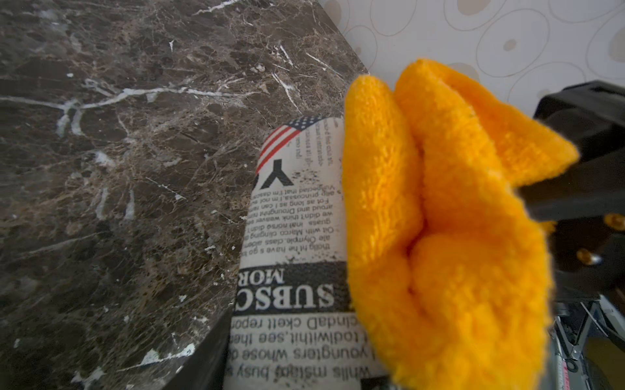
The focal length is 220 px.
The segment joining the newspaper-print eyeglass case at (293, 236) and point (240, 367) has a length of 4.1cm.
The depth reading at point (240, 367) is 6.8cm.
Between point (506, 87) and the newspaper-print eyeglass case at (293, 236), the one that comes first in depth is the newspaper-print eyeglass case at (293, 236).
